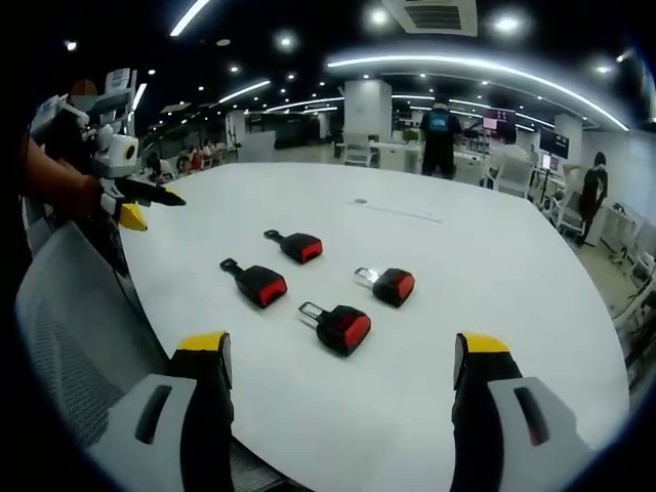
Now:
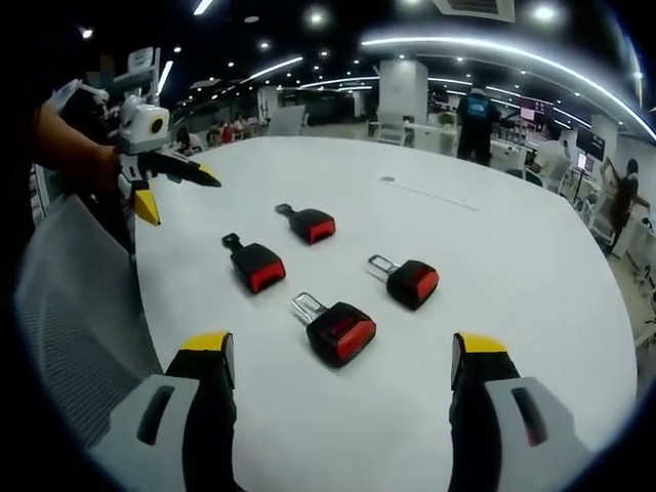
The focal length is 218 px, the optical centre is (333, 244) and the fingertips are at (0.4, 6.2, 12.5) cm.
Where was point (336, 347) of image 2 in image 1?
[344, 337]
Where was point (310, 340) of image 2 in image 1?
[319, 338]
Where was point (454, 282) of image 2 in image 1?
[430, 286]
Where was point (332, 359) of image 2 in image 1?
[341, 348]
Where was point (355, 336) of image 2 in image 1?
[356, 329]
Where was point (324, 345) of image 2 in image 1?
[334, 338]
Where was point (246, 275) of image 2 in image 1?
[254, 292]
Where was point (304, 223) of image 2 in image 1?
[295, 246]
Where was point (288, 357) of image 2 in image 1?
[303, 354]
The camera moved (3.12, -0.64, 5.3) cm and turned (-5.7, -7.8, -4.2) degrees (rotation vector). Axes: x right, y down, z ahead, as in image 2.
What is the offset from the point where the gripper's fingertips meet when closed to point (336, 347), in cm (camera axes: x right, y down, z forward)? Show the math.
Match in image 1: (344, 337)
Lens distortion: small
With the camera's turn undone = (344, 337) rotated by (5.7, 7.8, 4.2) degrees = (367, 315)
Disparity in y = 315 − 347 = -32 px
Pixels from centre = 315 − 244 = 71 px
Depth = (focal length × move down − pixels from centre × move ahead) / disparity = (218 × (-0.64) − 71 × 5.3) / (-32) = (-139.52 − 376.3) / (-32) = -515.82 / (-32) = 16.1 cm
Right of the camera ≈ 0.2 cm
Down from the camera ≈ 8.2 cm
From the fingertips = (right, down, depth) − fingertips = (0.2, 8.2, 16.1) − (0.4, 6.2, 12.5) = (-0.2, 2.0, 3.6) cm
Between the fingers? no
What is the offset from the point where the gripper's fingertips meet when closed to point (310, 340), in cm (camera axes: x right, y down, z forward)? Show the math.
Match in image 1: (319, 338)
Lens distortion: small
With the camera's turn undone = (319, 338) rotated by (5.7, 7.8, 4.2) degrees = (343, 313)
Disparity in x = 343 − 310 = 33 px
Pixels from centre = 343 − 333 = 10 px
Depth = (focal length × move right − pixels from centre × move ahead) / disparity = (218 × 3.12 − 10 × 5.3) / 33 = (680.16 − 53) / 33 = 627.16 / 33 = 19.0 cm
Right of the camera ≈ -2.2 cm
Down from the camera ≈ 9.1 cm
From the fingertips = (right, down, depth) − fingertips = (-2.2, 9.1, 19.0) − (0.4, 6.2, 12.5) = (-2.6, 2.9, 6.5) cm
Between the fingers? no
